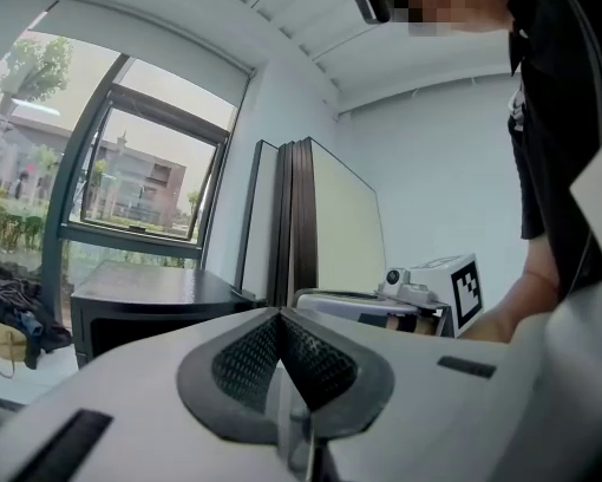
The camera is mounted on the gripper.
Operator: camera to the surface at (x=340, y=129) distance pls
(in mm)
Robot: 1672
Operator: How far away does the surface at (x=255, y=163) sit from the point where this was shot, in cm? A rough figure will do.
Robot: 94
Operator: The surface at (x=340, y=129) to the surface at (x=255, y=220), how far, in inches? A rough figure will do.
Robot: 58
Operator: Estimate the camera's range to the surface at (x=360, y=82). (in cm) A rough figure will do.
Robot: 137
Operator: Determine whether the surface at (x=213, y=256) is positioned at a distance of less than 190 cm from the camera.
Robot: yes
